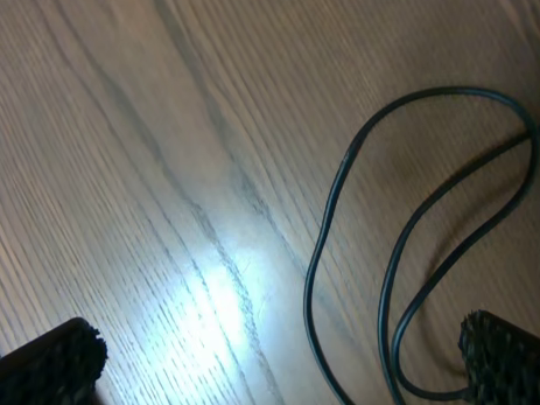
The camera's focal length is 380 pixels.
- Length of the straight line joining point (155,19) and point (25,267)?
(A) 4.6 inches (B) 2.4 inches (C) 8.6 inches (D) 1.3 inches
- (C)
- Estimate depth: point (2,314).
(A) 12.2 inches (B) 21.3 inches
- (A)
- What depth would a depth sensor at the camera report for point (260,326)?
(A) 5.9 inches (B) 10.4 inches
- (B)
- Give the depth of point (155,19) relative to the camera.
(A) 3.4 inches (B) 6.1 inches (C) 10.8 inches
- (C)
